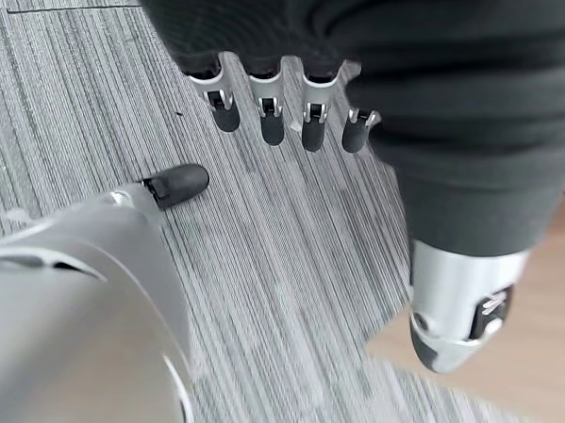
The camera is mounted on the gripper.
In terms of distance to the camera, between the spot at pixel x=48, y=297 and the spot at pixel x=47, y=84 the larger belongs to the spot at pixel x=47, y=84.
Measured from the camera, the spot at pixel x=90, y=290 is 15.0 cm away.
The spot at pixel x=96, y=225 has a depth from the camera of 23.2 cm.
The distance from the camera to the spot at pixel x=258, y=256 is 63.2 cm.
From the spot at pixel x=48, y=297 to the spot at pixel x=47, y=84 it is 59.9 cm.
